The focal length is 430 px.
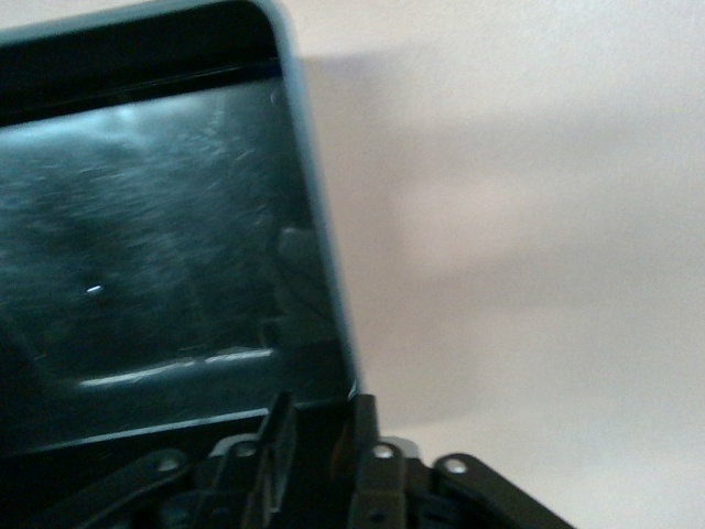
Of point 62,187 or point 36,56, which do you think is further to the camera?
point 62,187

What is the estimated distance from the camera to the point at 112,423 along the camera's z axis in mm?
304

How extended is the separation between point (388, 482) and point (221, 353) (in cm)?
20.9

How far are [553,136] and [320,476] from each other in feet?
0.801

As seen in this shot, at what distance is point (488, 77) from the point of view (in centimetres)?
23.7

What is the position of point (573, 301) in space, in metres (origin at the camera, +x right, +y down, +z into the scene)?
(0.147, 0.024, 0.285)

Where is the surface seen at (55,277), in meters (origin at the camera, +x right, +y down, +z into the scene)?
(-0.189, 0.007, 0.266)

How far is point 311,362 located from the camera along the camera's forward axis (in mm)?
292

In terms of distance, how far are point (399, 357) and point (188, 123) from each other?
0.648ft

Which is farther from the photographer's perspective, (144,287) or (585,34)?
(144,287)

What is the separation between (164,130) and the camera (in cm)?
23.9

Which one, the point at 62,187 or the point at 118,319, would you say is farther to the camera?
the point at 118,319

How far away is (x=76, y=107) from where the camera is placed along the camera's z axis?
0.765 ft

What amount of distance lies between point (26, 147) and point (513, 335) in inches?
12.64

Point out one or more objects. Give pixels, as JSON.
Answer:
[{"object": "wall", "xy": [331, 298]}]

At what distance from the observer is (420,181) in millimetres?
255

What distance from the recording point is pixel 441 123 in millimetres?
244

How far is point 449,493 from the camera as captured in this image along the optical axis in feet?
0.334
